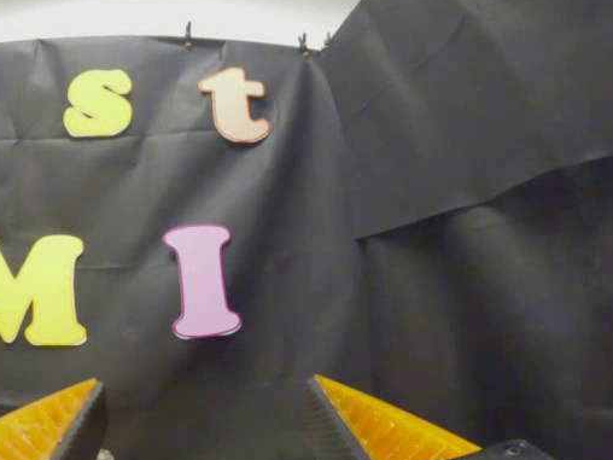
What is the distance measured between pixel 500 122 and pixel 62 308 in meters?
1.04

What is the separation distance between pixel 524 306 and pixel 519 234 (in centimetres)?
13.9

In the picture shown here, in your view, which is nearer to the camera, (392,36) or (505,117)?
(505,117)

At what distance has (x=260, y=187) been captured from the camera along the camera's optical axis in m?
1.03

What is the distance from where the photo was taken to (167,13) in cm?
136.8

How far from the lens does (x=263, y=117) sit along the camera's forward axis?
1.12 m

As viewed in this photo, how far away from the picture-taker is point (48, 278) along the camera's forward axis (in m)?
0.77

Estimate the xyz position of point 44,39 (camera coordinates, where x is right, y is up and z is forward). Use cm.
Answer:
(-78.9, 72.4, 89.7)

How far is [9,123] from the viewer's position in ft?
2.63

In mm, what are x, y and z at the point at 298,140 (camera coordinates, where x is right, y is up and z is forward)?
(-15, 299, 1132)

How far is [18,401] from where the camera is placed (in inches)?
25.12

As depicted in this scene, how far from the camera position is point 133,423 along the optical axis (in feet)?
2.48

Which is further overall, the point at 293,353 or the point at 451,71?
the point at 293,353

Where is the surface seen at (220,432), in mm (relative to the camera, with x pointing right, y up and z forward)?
(-181, -574, 831)

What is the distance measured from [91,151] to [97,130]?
7.3cm

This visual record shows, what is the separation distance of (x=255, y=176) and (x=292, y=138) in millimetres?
193

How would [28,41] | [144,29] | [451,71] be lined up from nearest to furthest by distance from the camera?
[451,71] → [28,41] → [144,29]

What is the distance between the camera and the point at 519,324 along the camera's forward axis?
612mm

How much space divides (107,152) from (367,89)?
2.435 ft

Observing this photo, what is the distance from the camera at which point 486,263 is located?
693 millimetres

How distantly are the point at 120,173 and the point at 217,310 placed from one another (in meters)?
0.48

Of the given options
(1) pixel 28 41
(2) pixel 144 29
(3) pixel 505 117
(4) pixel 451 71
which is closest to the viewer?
(3) pixel 505 117

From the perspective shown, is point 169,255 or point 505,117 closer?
point 505,117
